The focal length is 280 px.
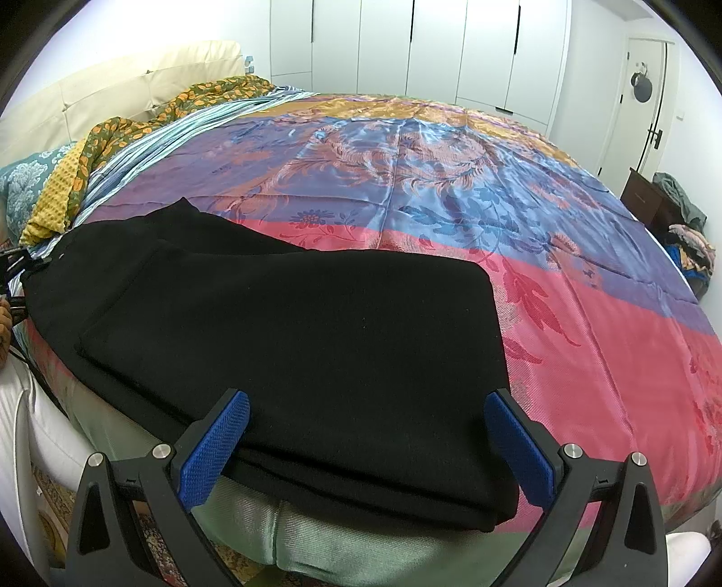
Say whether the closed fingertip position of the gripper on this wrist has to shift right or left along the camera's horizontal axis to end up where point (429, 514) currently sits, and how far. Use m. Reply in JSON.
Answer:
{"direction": "right", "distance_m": 0.026}

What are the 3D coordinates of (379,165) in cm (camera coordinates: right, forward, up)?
(2.0, 40.7, 23.4)

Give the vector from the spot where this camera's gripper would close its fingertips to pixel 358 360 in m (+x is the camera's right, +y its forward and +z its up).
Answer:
(-0.006, 0.016, 0.009)

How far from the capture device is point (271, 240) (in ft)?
0.772

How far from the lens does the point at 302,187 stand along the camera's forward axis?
34.8 cm

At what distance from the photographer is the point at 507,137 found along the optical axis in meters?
0.704

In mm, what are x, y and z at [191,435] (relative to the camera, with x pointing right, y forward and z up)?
(-57, 70, -41)

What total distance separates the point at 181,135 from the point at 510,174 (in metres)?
0.924

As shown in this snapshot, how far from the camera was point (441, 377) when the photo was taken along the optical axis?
0.458ft

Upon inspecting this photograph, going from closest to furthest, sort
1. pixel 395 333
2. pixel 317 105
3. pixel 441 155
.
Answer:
pixel 395 333, pixel 441 155, pixel 317 105

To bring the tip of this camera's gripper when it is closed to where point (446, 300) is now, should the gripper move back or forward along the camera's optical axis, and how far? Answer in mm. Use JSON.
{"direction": "forward", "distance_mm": 45}

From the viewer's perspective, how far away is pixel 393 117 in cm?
71.1

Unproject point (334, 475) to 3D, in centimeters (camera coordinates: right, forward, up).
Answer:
(-1.4, 10.5, -7.2)

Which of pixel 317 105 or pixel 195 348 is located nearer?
pixel 195 348

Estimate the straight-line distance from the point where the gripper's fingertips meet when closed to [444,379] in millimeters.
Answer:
41

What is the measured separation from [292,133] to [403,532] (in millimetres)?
708

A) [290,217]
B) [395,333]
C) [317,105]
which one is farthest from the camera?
[317,105]

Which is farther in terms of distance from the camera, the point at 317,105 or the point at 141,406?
the point at 317,105

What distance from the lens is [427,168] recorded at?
1.340 ft

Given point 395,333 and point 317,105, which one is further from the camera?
point 317,105

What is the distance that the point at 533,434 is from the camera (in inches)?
2.83

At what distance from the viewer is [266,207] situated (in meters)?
0.312

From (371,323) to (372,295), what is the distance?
2.0cm

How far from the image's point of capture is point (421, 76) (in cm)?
164.2

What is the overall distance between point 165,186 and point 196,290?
382mm

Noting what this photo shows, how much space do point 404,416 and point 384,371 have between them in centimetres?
2.7

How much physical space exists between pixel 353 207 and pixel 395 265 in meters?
0.157
